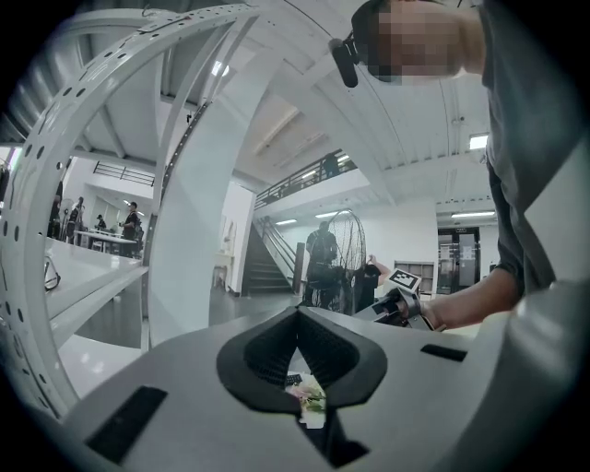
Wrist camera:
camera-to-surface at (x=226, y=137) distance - 0.53 meters
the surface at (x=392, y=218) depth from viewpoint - 2.89 meters
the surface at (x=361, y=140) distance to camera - 1.64 meters
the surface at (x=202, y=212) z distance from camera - 0.48 meters
